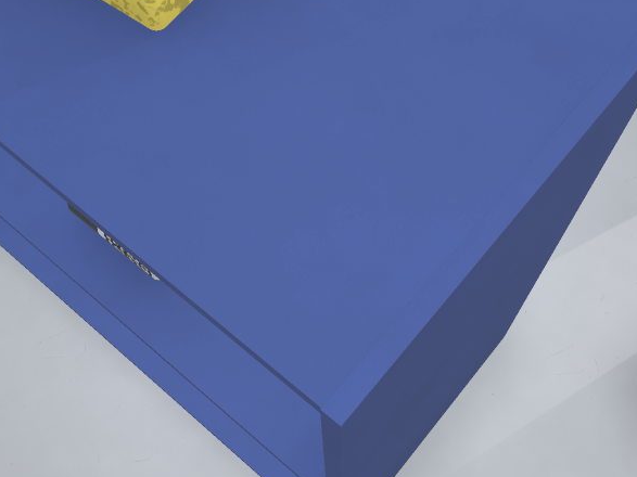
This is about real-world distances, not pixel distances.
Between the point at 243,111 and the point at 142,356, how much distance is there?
370mm

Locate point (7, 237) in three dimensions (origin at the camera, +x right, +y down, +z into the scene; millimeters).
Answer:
(-242, 0, 625)

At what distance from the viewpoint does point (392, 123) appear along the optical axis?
0.245 m

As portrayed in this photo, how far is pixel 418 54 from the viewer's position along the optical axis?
0.840ft

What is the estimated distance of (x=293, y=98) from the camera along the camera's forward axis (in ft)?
0.820

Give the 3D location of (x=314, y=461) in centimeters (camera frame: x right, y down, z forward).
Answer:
(-0.2, 10.4, 37.4)

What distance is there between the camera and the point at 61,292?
0.604 metres

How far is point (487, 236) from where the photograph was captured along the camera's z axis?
0.227 meters

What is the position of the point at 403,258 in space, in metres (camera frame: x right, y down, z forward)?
(0.024, 0.006, 0.225)

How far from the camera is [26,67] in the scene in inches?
10.13

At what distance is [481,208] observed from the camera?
0.232 m

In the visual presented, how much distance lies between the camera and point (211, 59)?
25.7 centimetres

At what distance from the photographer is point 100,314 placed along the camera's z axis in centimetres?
59.5
